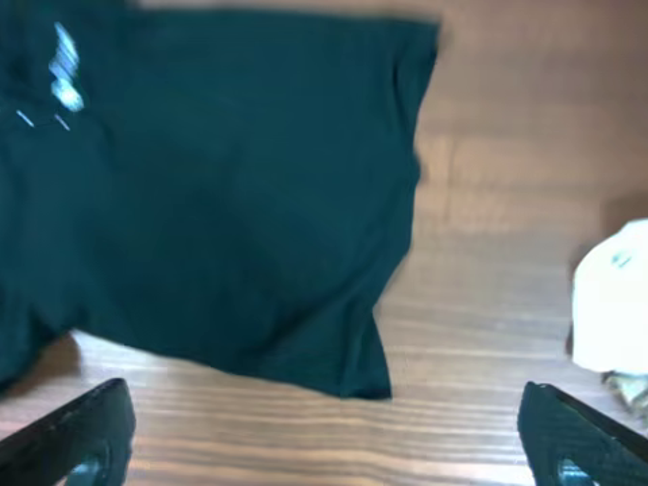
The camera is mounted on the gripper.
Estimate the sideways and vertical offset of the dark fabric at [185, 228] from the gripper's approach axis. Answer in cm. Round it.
Shift 16 cm left and 11 cm down.
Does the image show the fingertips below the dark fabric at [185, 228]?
Yes.
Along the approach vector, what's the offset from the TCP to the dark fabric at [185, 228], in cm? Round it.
Around 36 cm forward.
